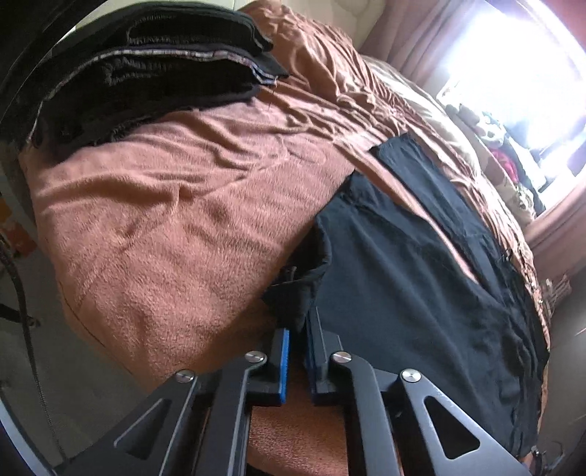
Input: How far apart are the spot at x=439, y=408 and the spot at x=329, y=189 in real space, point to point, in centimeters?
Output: The distance is about 22 cm.
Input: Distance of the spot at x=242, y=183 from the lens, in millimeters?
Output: Around 179 mm.
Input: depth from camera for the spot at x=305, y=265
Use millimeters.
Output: It's 145 mm away.
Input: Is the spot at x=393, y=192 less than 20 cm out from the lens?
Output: no
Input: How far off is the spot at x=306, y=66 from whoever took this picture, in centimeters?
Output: About 34 cm from the camera.
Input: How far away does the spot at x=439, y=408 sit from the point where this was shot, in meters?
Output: 0.05 m.
